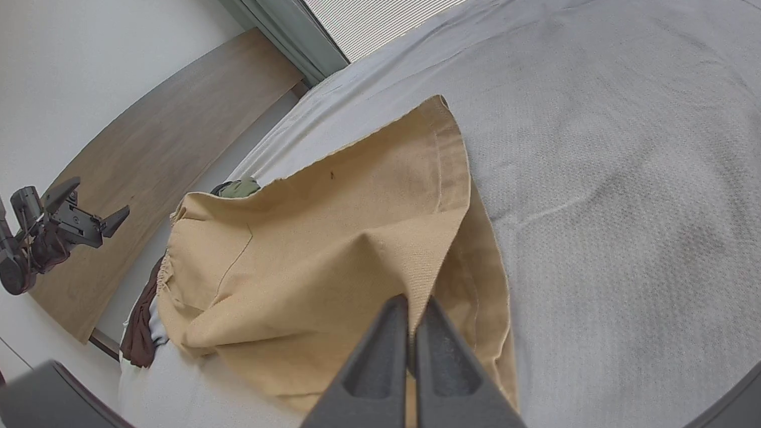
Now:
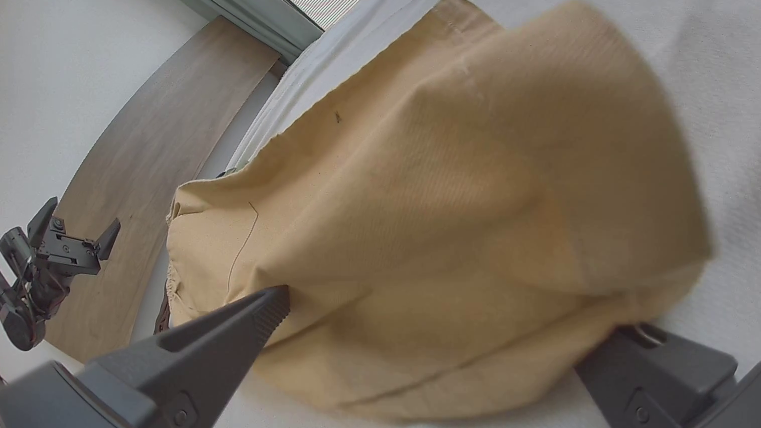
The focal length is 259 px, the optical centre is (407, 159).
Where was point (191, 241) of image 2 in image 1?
[190, 244]
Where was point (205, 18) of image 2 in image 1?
[241, 26]
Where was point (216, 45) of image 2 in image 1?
[246, 55]
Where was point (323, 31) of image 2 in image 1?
[348, 63]
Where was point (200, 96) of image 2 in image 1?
[221, 100]
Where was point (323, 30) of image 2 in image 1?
[348, 61]
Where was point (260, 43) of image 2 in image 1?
[288, 62]
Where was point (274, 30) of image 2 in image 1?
[303, 52]
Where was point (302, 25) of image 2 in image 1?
[330, 53]
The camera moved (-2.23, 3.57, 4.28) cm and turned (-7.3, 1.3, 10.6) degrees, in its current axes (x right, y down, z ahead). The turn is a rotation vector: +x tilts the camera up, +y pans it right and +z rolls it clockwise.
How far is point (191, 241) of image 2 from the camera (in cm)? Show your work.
Match in image 1: (190, 244)
Lens distortion: too large to triangulate
Depth by eye ≈ 20.6 cm
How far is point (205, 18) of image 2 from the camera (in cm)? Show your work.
Match in image 1: (241, 26)
Lens distortion: too large to triangulate
Depth by eye ≈ 100.7 cm
